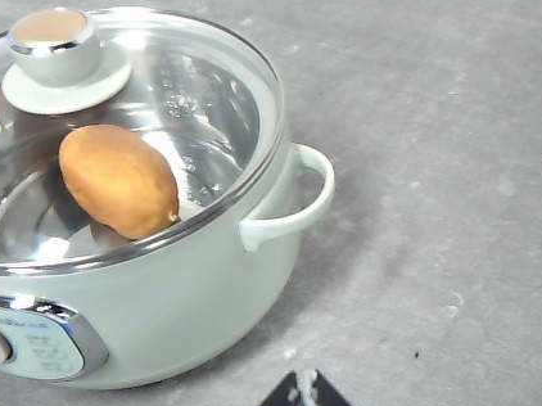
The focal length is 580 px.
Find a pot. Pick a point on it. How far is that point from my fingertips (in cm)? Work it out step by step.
Where the fingertips would meet: at (303, 386), depth ≈ 13.4 cm
Pot: at (41, 296), depth ≈ 28.6 cm
Ahead = object depth − fingertip depth = 28.6 − 13.4 = 15.2 cm
Right of the fingertips ≈ -12.9 cm
Down from the fingertips ≈ -1.5 cm
Total distance = √(ahead² + right² + down²) = √(15.2² + (-12.9)² + (-1.5)²) = 20.0 cm
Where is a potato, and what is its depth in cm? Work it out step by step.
Location: (121, 180)
Edges: (87, 212), (152, 147)
Span in pixels = √((152 − 87)² + (212 − 147)²) = 92 px
Actual span ≈ 6.0 cm
Depth = focal length × actual span / span in pixels = 580 × 6.0 / 92 = 37.8 cm
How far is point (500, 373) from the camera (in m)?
0.383
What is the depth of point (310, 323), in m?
0.414
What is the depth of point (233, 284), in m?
0.335
